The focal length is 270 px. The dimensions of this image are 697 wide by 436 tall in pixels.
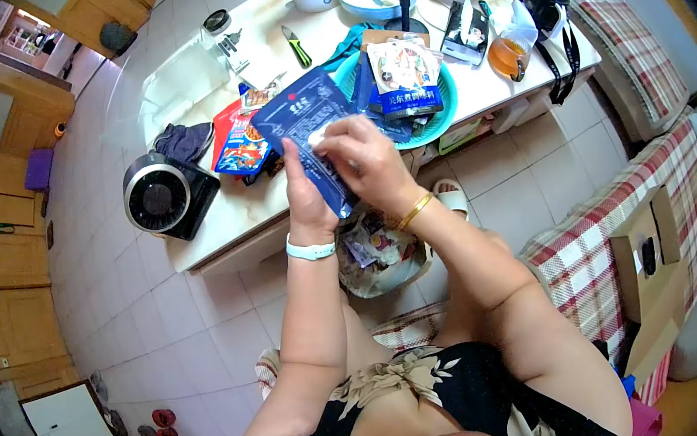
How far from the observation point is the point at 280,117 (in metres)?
0.309

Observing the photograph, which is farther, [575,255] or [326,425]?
[575,255]

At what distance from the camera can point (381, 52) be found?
421 mm

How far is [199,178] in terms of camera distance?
1.709 feet

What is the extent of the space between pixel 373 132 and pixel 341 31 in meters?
0.435

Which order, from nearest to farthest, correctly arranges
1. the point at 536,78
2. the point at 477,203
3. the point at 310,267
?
the point at 310,267 → the point at 536,78 → the point at 477,203

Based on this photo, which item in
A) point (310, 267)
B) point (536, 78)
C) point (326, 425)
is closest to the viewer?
point (326, 425)

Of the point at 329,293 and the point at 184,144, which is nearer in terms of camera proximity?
the point at 329,293

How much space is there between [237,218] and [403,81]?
0.433m

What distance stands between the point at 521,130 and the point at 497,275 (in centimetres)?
84.6

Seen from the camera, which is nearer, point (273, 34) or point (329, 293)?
point (329, 293)

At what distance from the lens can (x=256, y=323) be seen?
979 millimetres

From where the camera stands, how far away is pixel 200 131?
1.851 feet

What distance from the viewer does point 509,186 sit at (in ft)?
2.789

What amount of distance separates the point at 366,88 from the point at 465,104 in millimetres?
235

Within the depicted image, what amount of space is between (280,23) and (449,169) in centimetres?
72.0

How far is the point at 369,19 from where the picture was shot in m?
0.515

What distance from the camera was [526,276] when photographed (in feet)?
0.976

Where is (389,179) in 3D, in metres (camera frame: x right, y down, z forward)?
(0.048, -0.045, 0.306)

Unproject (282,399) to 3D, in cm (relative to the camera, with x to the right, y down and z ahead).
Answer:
(-8.0, 21.8, 26.2)

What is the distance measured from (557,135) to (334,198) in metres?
1.075

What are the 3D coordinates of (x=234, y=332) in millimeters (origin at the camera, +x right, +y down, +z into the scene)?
(-476, 475, 977)

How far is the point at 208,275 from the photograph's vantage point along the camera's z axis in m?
1.018
